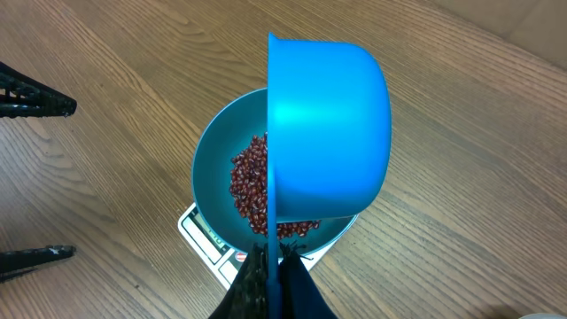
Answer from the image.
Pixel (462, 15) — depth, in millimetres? about 408mm
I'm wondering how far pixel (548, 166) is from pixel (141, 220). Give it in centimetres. about 50.3cm
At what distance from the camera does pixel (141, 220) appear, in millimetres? about 378mm
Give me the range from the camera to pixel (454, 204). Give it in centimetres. about 33.2cm
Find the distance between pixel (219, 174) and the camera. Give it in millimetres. about 319mm
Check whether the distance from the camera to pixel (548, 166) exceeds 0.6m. no
